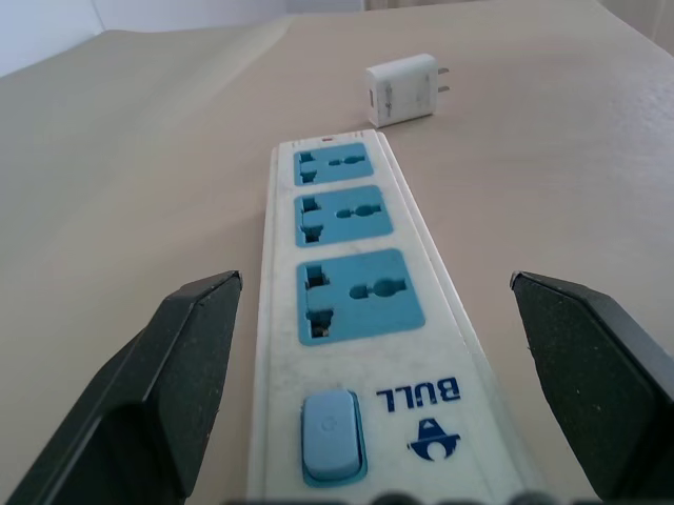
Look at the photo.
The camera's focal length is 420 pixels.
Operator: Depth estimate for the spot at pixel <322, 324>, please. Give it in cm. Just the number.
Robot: 11.4
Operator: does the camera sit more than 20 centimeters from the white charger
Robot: Yes.
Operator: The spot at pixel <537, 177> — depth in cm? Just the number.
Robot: 20.4
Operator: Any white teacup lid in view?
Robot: No.
